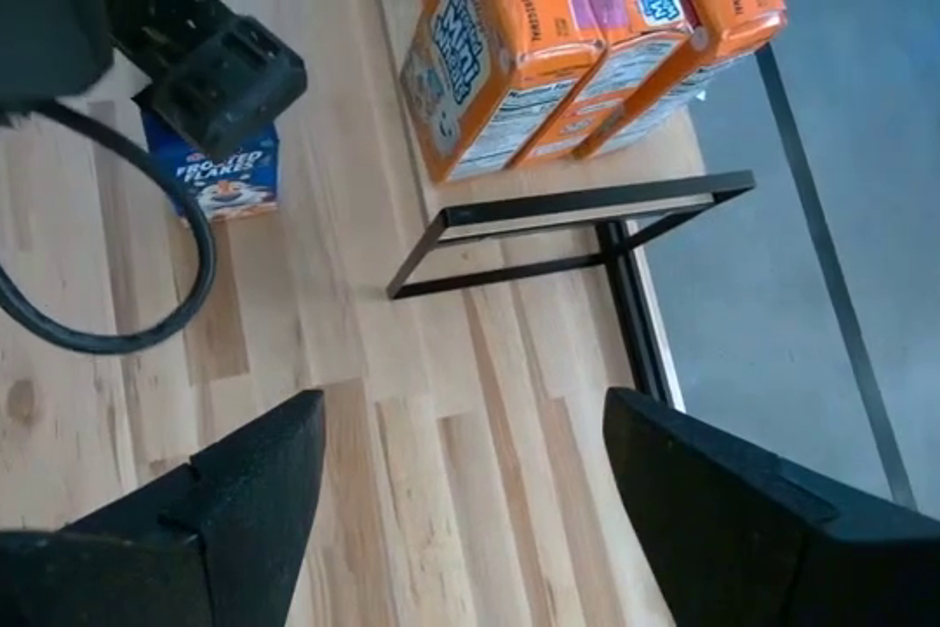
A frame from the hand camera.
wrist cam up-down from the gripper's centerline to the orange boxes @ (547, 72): up 6.7 cm
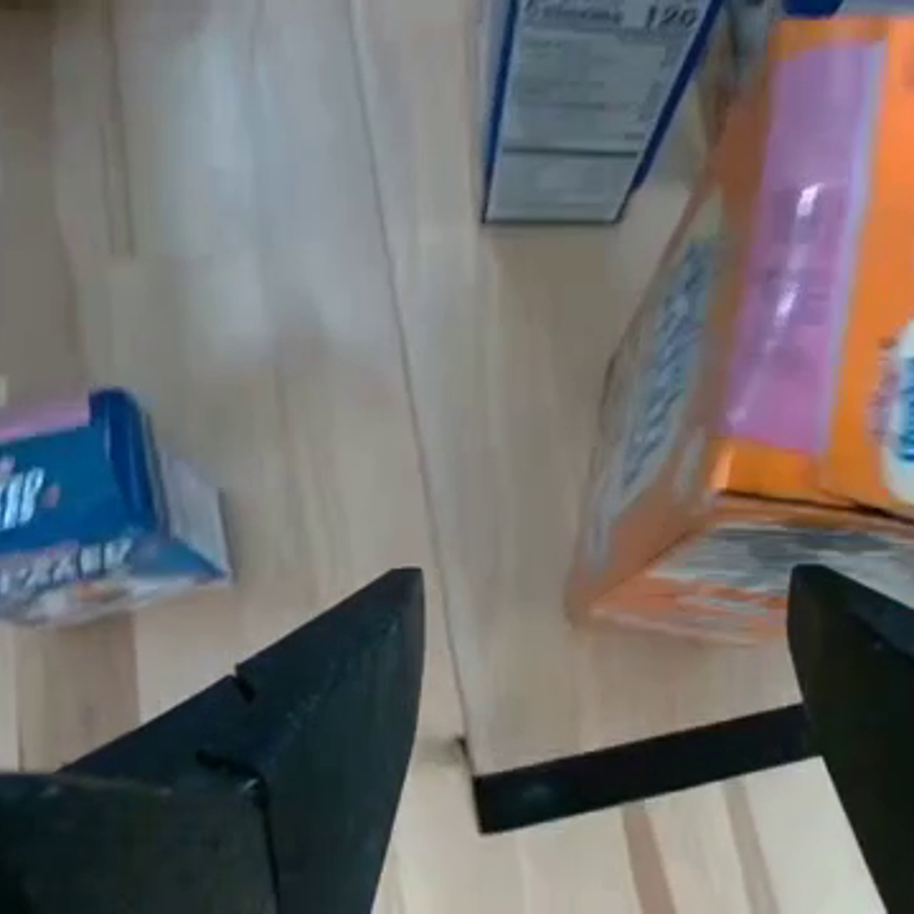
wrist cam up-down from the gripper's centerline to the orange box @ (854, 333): up 3.6 cm
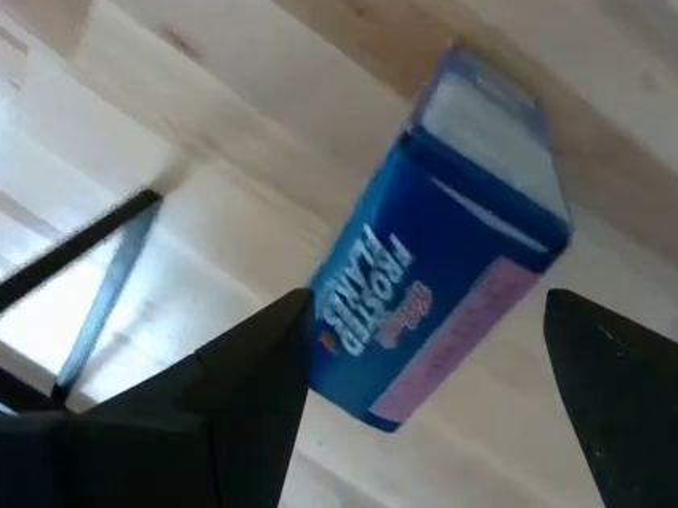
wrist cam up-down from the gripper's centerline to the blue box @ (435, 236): up 1.8 cm
